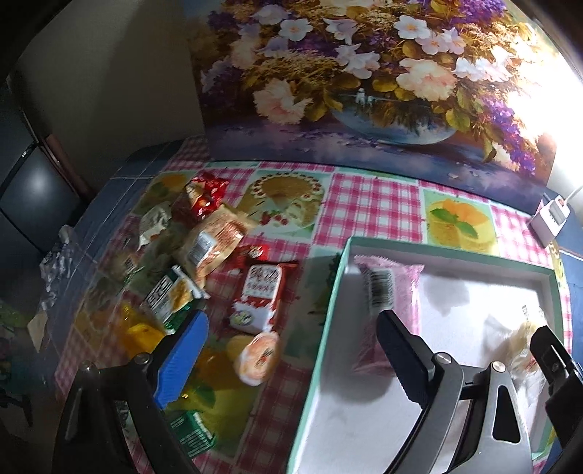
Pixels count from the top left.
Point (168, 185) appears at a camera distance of thirty-seven centimetres.
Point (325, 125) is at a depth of twenty-seven centimetres.
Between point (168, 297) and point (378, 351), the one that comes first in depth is point (378, 351).
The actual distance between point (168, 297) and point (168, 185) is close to twenty-six centimetres.
